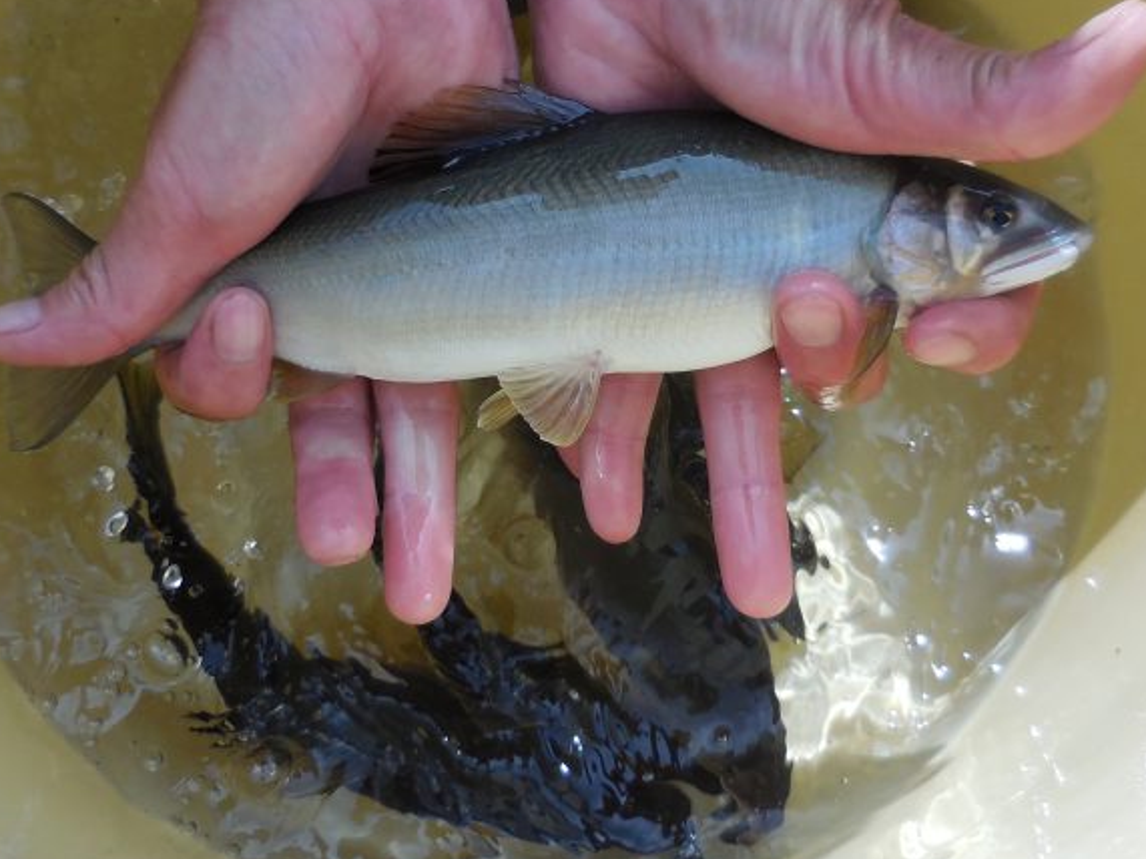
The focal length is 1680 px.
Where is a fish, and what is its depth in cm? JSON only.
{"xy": [579, 251], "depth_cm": 34.7}
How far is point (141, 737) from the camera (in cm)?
40.7
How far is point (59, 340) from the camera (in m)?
0.35
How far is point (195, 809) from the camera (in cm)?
39.8
